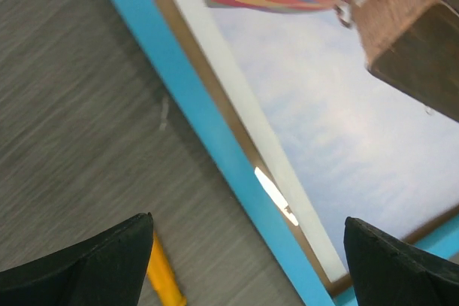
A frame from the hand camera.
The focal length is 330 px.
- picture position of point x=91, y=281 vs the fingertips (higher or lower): Lower
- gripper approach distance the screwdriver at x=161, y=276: 0.020 m
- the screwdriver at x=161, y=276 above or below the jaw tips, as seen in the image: Below
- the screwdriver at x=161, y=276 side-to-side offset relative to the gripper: Left 0.066 m
